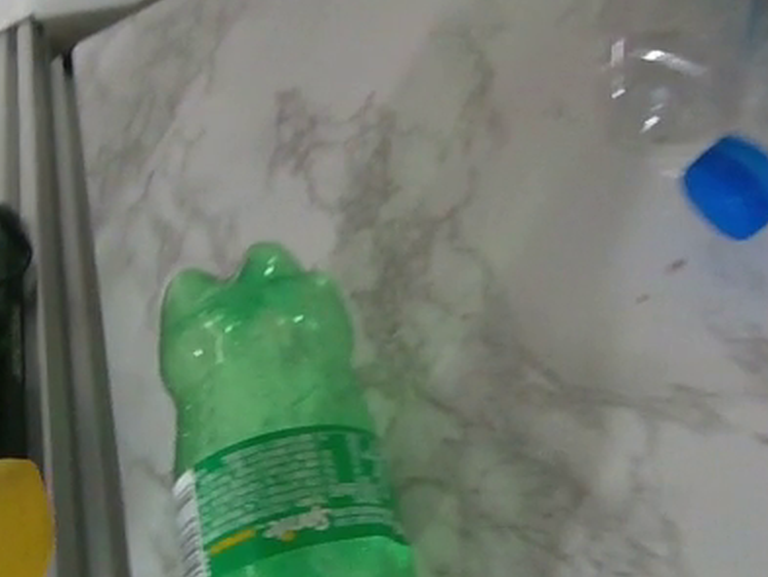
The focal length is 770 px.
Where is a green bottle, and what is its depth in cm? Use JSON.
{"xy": [298, 562], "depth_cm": 18.5}
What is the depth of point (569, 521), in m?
0.221
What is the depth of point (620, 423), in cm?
23.4
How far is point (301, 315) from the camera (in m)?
0.234
